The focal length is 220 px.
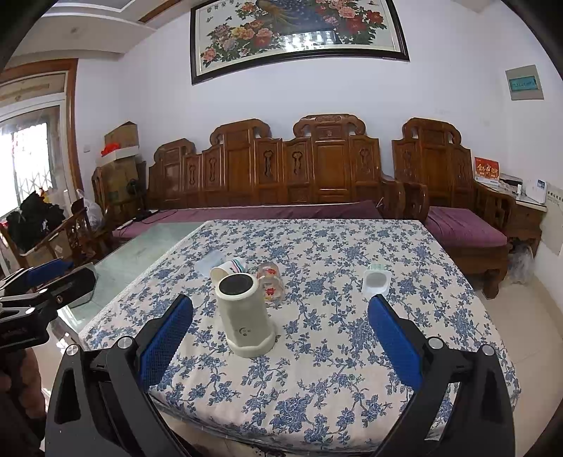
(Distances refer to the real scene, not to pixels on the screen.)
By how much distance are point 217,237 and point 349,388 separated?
2.382 feet

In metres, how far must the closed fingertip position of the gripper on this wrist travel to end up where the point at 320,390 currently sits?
0.244

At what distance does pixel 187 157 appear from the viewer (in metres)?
1.719

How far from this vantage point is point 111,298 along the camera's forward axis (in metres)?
0.493

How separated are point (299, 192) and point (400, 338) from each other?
1497 millimetres

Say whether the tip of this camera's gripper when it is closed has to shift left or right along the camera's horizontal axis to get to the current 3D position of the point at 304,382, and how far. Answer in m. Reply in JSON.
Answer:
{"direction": "right", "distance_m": 0.036}

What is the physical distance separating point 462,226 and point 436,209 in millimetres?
333

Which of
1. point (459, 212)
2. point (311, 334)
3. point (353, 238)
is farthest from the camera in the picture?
point (459, 212)

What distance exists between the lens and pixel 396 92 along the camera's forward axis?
1151 mm

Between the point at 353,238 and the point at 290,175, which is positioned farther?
the point at 290,175

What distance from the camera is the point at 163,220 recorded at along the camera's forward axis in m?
1.530

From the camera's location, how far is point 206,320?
424 mm

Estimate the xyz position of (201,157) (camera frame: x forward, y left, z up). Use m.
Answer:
(1.683, 0.679, 0.681)

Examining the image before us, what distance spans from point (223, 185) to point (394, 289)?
5.008 feet

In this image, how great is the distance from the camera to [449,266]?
0.483 m

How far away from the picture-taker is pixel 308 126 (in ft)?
4.613

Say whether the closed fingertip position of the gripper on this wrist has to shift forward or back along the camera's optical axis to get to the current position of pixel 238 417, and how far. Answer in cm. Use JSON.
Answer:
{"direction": "forward", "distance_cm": 9.8}

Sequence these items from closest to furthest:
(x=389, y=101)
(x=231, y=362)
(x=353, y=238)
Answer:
(x=231, y=362) < (x=353, y=238) < (x=389, y=101)

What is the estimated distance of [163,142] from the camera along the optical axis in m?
1.765

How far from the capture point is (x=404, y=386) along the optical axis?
0.770 ft

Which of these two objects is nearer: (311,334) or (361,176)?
(311,334)

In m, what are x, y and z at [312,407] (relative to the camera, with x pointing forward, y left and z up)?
(0.238, -0.046, -0.244)

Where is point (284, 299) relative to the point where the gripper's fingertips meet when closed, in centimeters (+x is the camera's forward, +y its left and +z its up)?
(34.5, -0.7, -10.4)

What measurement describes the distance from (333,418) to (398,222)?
77.7 cm

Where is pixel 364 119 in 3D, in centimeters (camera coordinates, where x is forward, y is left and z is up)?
(130.8, -59.9, 84.3)

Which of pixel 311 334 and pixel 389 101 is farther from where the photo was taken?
pixel 389 101

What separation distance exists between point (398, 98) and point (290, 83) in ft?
2.660
